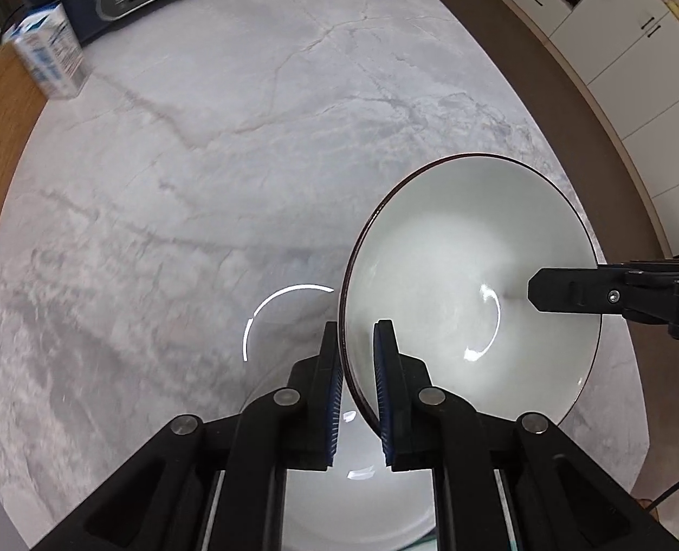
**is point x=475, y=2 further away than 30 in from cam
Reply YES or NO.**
YES

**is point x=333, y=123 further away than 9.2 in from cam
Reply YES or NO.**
YES

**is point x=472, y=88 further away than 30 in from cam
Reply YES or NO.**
NO

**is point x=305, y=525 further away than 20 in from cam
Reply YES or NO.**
NO

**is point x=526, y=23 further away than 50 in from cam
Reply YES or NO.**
YES

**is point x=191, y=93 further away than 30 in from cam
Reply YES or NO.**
NO

